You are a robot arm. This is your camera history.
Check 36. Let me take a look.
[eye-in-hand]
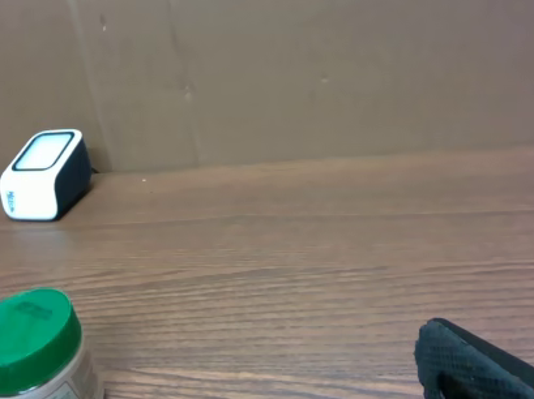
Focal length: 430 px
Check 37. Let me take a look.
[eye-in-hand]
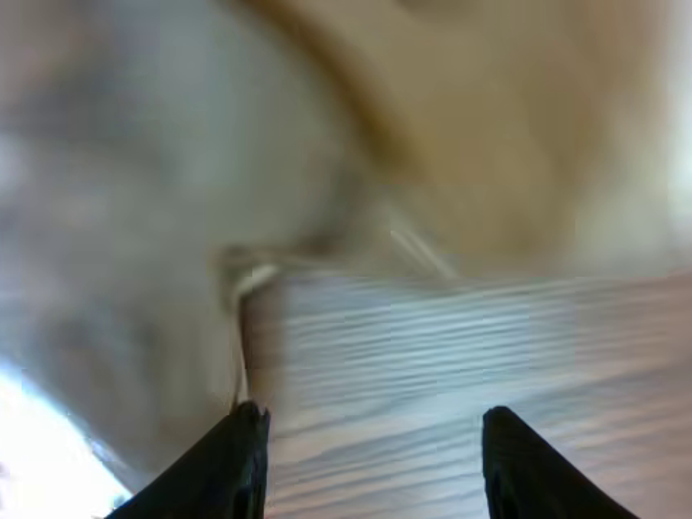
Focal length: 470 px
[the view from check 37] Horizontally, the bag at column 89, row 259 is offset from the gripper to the left.
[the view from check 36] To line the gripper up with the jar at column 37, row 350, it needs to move 103 mm to the left.
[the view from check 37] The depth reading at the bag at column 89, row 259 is 118 mm.
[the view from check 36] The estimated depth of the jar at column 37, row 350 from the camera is 242 mm.
